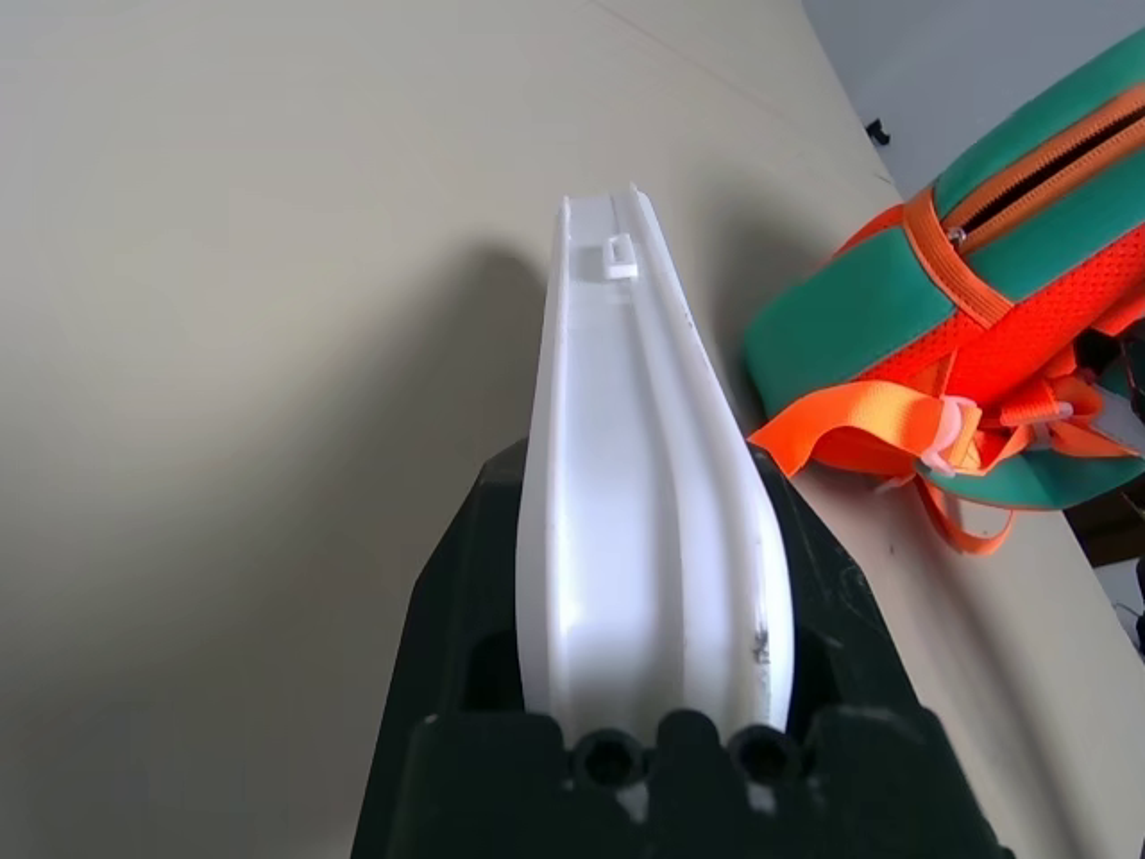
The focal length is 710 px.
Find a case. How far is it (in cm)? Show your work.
Position in the image: (636, 482)
Edges: (526, 469), (751, 459)
Size in the image = √((751 − 526)² + (469 − 459)²) = 225 px
Actual size ≈ 2.7 cm
Distance from the camera = focal length × actual size ÷ size in the image = 710 × 2.7 ÷ 225 = 8.5 cm
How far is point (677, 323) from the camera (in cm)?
11.3
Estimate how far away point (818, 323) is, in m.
0.303
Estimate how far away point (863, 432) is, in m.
0.286
